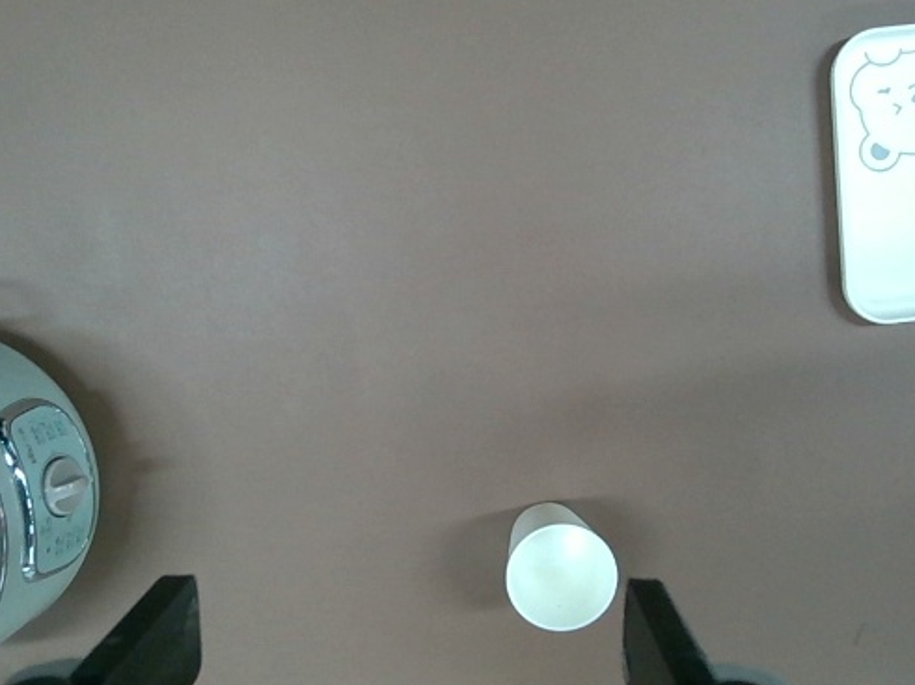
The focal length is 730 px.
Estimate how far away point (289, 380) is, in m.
0.570
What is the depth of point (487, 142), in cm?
55.2
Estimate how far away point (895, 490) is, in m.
0.574
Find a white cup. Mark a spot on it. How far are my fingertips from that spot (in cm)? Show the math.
Where the fingertips would meet: at (411, 617), depth ≈ 16.4 cm
White cup: at (559, 574), depth ≈ 50.6 cm
Forward = object depth - fingertip depth = 50.6 - 16.4 = 34.2 cm
Right of the fingertips ≈ 8.3 cm
Down from the fingertips ≈ 9.9 cm
Straight-line distance = √(forward² + right² + down²) = √(34.2² + 8.3² + 9.9²) = 36.6 cm
